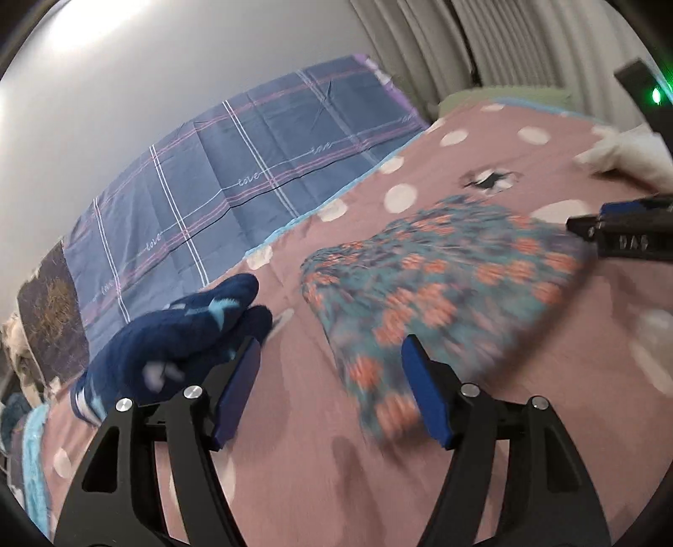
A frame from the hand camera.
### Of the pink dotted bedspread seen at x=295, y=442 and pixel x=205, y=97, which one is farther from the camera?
Pixel x=205, y=97.

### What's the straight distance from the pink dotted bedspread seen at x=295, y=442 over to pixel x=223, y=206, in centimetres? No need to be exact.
69 cm.

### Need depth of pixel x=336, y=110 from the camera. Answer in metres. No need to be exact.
0.79 m.

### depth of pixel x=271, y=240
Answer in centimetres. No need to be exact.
63 cm.

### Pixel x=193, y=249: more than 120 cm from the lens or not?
No.

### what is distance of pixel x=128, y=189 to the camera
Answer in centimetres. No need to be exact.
66 cm.

